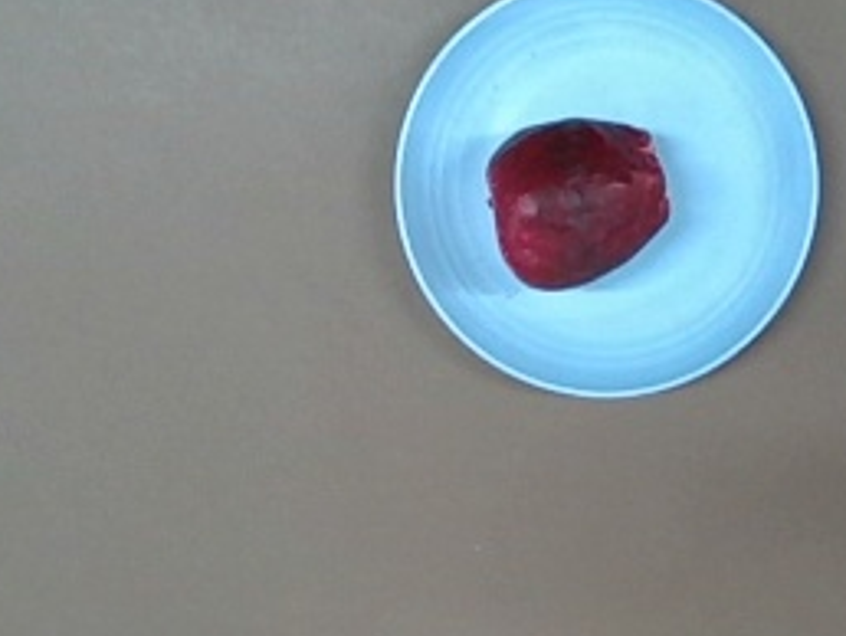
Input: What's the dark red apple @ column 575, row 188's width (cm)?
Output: ~7.5 centimeters.
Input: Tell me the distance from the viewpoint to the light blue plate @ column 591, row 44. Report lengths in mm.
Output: ~603 millimeters.
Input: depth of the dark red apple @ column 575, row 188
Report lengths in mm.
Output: ~547 millimeters.
